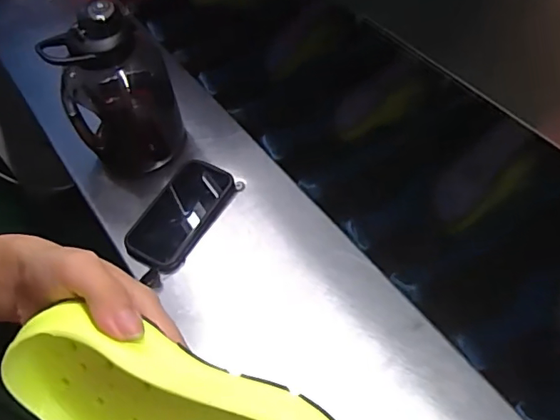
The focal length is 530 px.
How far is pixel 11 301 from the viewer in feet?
0.996

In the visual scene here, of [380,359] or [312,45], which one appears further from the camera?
[312,45]

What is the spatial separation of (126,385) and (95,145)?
519 mm

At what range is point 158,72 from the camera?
74.1 centimetres

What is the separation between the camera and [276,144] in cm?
81.1

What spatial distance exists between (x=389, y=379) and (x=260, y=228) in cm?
23.3

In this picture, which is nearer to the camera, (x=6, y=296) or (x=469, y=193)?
(x=6, y=296)

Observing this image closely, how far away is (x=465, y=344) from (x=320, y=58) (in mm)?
491

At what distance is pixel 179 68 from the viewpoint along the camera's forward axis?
0.874 meters

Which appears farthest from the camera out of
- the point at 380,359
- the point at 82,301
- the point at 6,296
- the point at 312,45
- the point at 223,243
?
the point at 312,45

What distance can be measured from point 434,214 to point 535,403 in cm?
24.5

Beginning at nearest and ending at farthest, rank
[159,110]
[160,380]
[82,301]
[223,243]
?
[160,380] < [82,301] < [223,243] < [159,110]

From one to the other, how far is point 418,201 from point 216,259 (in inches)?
11.15

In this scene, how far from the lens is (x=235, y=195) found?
694 millimetres

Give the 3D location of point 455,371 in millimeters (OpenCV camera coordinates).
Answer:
(177, 163, 553)

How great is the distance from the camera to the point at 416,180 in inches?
29.23

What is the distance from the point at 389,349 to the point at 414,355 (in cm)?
2.5

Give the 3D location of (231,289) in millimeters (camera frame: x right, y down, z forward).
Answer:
(-57, 93, 617)

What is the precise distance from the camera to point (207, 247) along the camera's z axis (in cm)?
65.1

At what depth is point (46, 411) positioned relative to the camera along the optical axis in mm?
271

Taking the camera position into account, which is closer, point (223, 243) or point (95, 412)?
point (95, 412)

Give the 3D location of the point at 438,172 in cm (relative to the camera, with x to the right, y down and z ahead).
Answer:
(21.5, -5.2, 74.1)

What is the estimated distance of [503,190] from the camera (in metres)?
0.705
